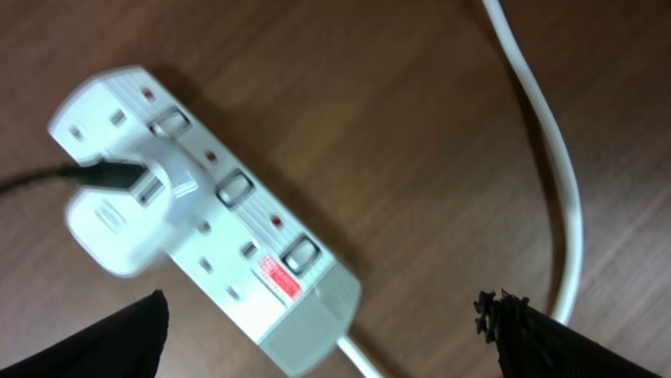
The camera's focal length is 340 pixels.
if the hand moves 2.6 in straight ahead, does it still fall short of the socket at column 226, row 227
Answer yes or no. Yes
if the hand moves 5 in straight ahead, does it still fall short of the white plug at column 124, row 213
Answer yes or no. No
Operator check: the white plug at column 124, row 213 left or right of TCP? Pretty sure it's left.
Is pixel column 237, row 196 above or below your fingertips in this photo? Pixel column 237, row 196 appears above the fingertips in the photo.
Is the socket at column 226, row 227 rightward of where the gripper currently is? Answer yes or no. No
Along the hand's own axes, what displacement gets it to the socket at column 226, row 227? It's 2.4 in left, 1.2 in down and 3.7 in forward.
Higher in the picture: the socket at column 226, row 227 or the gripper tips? In the picture, the socket at column 226, row 227 appears higher than the gripper tips.
